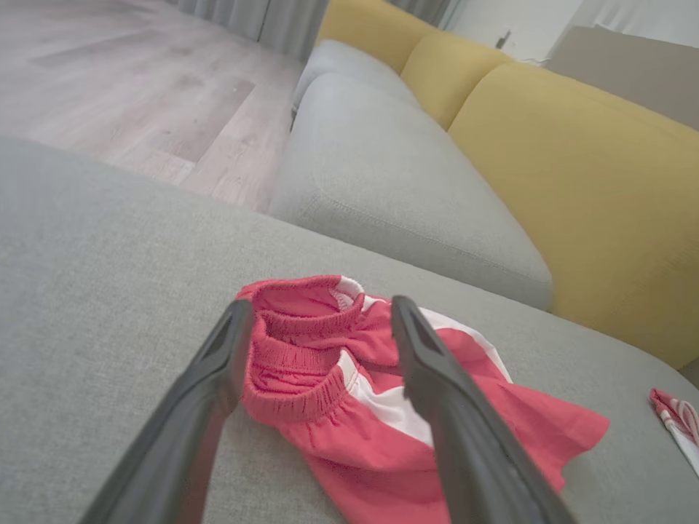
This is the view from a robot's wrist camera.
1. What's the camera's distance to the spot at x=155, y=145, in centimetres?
Maybe 113.9 centimetres.
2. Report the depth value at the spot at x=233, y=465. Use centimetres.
Roughly 17.8 centimetres.
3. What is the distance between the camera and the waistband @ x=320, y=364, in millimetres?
The waistband @ x=320, y=364 sits about 213 millimetres away.
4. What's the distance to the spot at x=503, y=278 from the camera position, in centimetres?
69.1 centimetres from the camera.
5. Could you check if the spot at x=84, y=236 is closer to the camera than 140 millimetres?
no
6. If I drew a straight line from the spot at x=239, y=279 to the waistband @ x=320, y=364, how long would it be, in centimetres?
It's about 11.4 centimetres.
